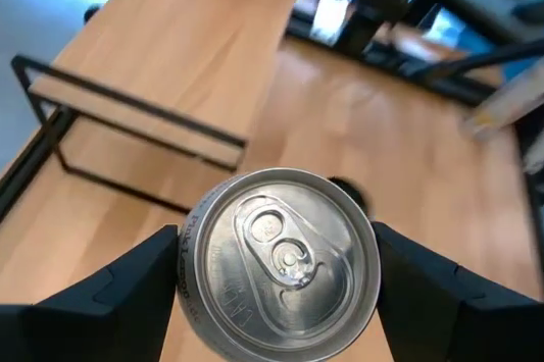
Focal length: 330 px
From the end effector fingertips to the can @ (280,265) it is 1.7 cm.
